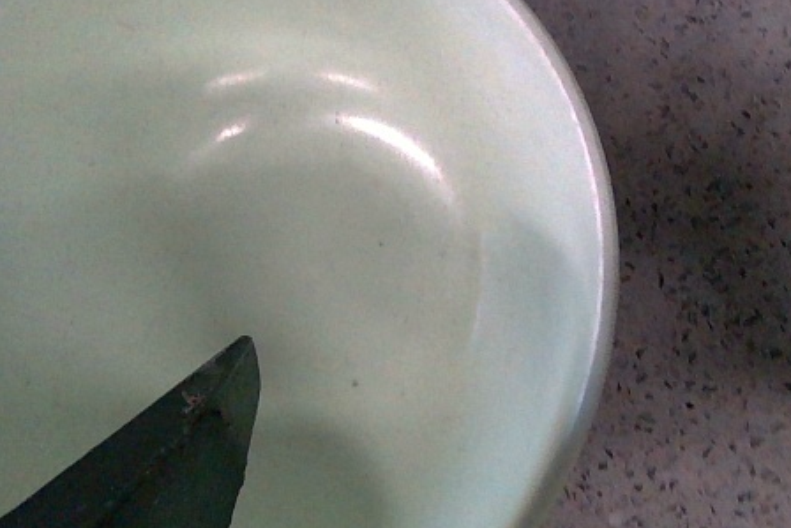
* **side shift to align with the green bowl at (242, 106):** Left 0.063 m.
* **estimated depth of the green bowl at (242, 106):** 0.163 m.
